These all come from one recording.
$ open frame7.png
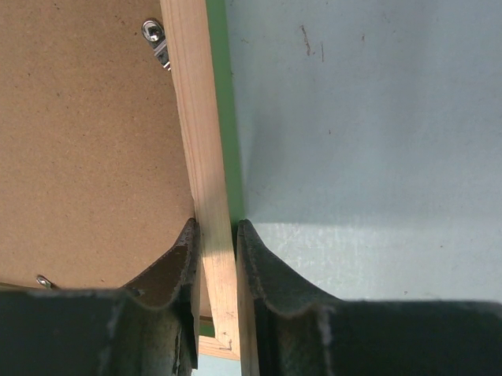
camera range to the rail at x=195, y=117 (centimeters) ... 12
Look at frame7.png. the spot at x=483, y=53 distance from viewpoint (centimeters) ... 11
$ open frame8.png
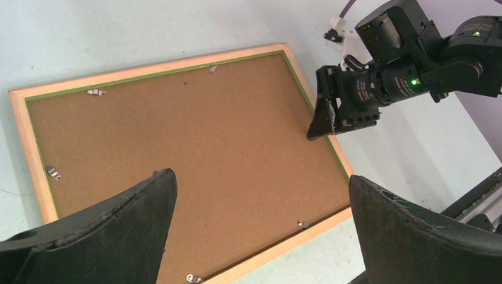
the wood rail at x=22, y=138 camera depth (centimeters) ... 40
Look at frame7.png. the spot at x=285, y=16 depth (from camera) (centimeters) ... 11
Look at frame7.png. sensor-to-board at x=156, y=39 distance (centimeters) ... 12
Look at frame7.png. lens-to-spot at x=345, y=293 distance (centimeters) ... 16
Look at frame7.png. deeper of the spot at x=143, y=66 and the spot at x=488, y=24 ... spot at x=143, y=66
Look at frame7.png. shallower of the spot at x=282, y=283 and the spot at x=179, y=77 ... spot at x=282, y=283
